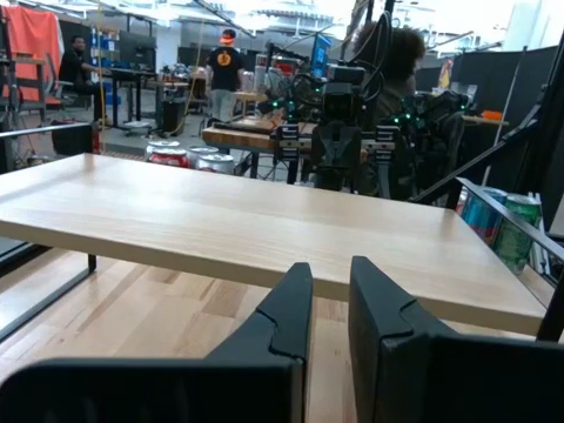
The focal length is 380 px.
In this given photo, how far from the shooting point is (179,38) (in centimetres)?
480.5

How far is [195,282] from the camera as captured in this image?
0.48 metres

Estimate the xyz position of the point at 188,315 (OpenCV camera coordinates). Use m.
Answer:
(-0.103, 0.114, 0.415)

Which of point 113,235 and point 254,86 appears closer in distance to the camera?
point 113,235

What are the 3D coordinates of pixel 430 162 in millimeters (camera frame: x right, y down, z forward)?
(816, -268, 2097)

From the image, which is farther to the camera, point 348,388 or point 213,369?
point 348,388

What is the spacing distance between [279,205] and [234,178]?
3.40 inches

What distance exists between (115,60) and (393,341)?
5.49 m

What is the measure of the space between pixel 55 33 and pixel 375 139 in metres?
5.67

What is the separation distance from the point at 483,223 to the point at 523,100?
385.1cm

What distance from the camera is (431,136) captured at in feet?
6.73

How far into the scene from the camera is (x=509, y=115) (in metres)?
3.79

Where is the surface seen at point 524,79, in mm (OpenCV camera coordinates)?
(2373, -1294, 3718)

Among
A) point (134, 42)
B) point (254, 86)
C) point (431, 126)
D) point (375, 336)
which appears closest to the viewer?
point (375, 336)

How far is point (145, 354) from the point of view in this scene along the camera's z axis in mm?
350

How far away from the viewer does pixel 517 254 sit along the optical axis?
590mm

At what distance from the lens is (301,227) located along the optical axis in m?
0.29

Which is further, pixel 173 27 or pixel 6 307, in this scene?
pixel 173 27

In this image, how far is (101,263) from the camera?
495 mm

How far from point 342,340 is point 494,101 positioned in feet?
14.44

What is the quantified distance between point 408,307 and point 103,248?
0.677 feet

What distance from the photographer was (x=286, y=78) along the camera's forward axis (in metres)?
2.06

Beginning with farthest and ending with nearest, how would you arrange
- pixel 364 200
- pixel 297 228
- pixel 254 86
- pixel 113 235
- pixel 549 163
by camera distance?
pixel 254 86
pixel 549 163
pixel 364 200
pixel 297 228
pixel 113 235
